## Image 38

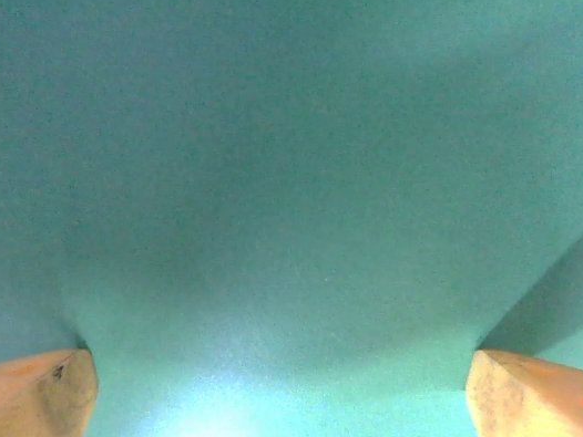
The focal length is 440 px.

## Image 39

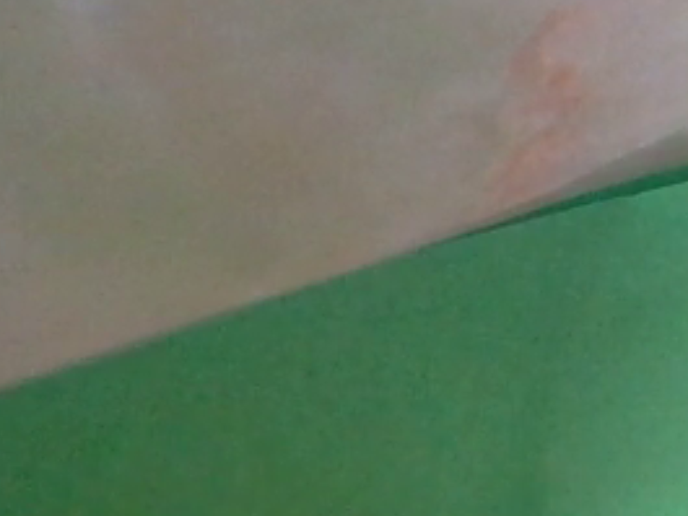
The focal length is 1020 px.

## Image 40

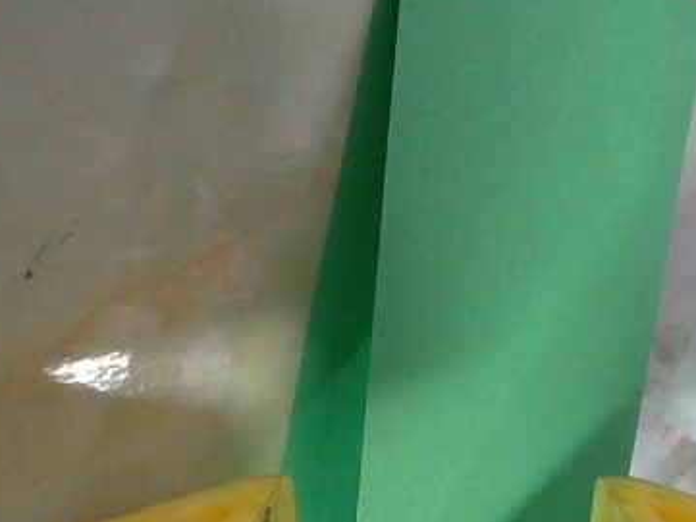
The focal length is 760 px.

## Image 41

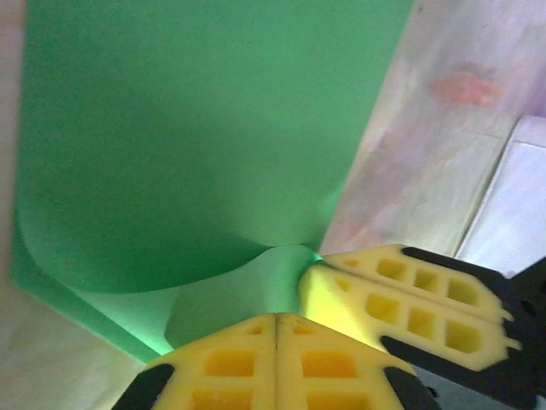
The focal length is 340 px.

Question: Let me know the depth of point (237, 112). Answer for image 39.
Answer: Point (237, 112) sits 6.5 centimetres from the camera.

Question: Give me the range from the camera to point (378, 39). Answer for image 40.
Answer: The camera depth at point (378, 39) is 8.6 centimetres.

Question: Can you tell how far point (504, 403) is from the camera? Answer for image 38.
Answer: In camera coordinates, point (504, 403) has a depth of 8.2 centimetres.

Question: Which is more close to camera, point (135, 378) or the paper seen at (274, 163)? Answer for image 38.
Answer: In the depth comparison of point (135, 378) and the paper seen at (274, 163), the closer one is the paper seen at (274, 163).

